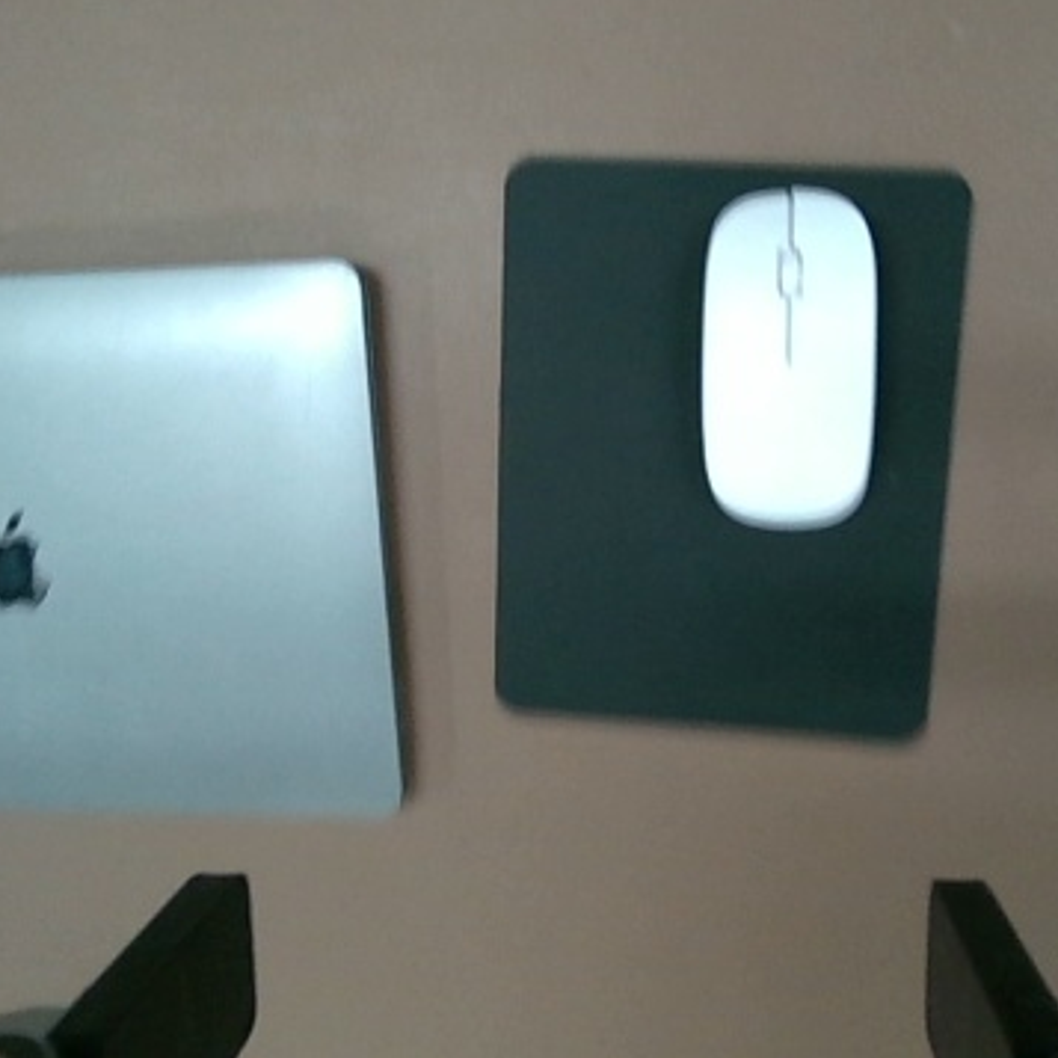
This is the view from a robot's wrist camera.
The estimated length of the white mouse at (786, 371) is 117 mm.
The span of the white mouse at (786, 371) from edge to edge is 58 mm.
